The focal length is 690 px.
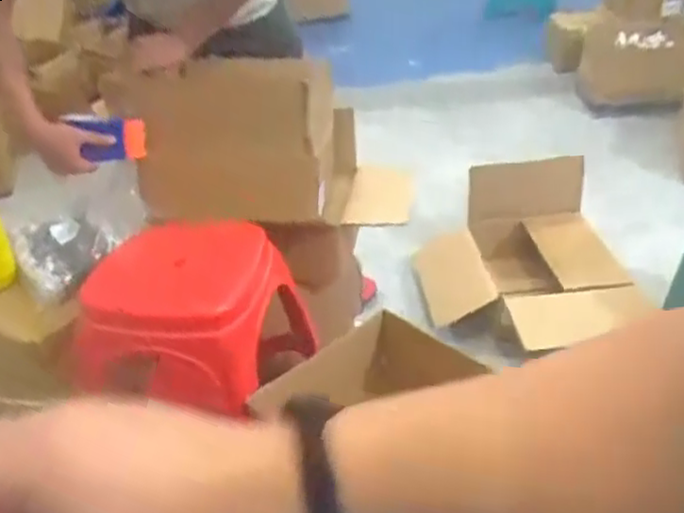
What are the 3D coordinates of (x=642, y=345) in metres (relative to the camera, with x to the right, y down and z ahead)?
(0.128, 0.038, 0.295)

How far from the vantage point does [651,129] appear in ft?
7.688

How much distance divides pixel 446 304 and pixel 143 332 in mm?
728

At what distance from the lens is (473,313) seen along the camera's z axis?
1471 mm

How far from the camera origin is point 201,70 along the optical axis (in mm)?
1328

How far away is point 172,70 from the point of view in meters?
1.373

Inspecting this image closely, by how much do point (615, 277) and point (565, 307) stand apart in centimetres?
47.0

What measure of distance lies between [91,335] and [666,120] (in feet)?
6.530

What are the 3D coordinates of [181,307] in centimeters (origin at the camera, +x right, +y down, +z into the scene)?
(-25.6, 8.2, 110.9)

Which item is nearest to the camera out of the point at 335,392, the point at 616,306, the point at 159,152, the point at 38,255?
the point at 335,392

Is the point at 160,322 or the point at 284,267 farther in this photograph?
the point at 284,267

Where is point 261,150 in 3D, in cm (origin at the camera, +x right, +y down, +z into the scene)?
(-16.8, -22.2, 145.2)

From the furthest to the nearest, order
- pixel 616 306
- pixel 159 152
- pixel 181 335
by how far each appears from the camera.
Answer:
1. pixel 159 152
2. pixel 616 306
3. pixel 181 335

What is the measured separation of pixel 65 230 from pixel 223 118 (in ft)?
1.250

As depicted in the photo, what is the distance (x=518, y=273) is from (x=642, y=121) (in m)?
1.030

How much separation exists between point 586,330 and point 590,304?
66 mm

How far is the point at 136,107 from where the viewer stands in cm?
153.8

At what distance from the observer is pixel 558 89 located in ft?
8.746

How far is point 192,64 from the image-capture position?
4.348 ft

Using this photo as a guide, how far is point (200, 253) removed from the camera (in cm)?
111.1

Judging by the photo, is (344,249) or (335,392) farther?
(344,249)

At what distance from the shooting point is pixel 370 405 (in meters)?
0.301

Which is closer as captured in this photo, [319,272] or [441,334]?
[319,272]
